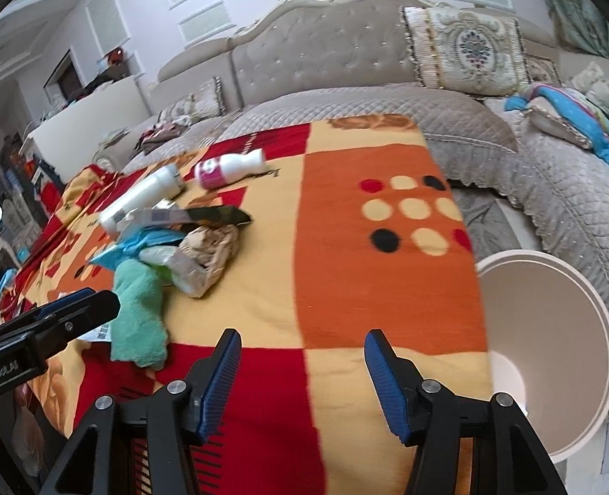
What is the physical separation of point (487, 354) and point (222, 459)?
195 millimetres

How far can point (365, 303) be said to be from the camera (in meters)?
0.191

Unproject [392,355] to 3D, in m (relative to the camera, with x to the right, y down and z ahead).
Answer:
(0.034, 0.041, 0.091)

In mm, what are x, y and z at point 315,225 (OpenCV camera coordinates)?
(12, -22, 272)

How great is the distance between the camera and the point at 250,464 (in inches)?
4.75

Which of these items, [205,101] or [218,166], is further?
[205,101]

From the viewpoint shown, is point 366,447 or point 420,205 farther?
point 420,205

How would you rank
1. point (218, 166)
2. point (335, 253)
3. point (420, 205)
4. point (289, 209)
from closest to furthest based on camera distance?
point (335, 253) → point (420, 205) → point (289, 209) → point (218, 166)

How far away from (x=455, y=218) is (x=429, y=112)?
0.857 metres

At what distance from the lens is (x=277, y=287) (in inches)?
8.83

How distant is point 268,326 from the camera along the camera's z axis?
197mm

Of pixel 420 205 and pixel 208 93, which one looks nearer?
pixel 420 205

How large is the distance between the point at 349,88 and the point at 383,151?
1.099 metres

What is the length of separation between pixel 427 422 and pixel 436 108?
110.0 cm

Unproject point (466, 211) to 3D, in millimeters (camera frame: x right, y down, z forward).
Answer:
(660, -159, 926)

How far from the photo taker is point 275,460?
0.121 meters

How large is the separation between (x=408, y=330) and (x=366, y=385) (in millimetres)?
48

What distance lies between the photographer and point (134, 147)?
4.608 feet

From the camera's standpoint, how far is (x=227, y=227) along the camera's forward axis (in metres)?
0.256

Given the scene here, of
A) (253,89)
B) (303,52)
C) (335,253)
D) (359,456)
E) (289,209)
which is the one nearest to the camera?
(359,456)

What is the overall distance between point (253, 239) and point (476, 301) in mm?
225

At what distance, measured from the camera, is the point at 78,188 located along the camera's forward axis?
2.066 ft

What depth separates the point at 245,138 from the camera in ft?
1.872
